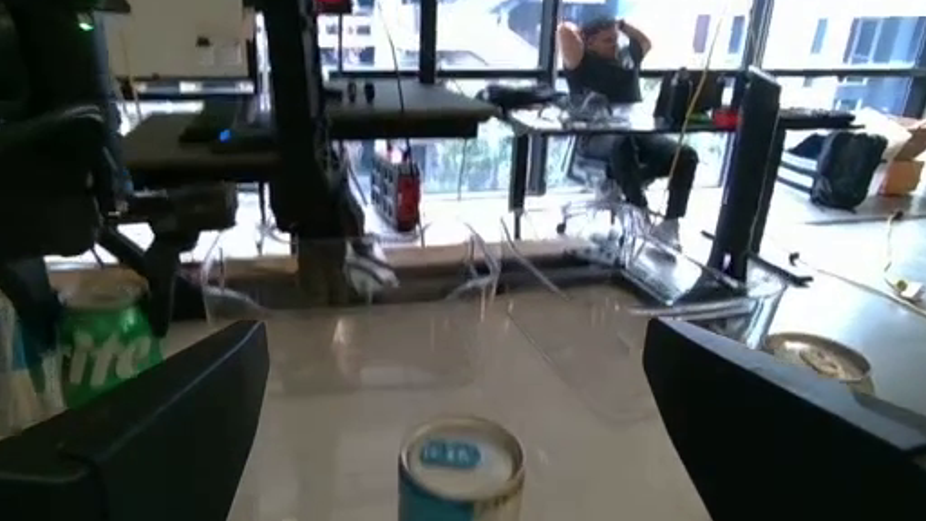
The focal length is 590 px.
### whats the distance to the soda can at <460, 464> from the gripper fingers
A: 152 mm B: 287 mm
A

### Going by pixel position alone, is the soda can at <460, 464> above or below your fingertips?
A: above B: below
B

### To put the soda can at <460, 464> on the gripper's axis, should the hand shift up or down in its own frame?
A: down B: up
A

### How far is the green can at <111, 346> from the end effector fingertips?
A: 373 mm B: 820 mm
A

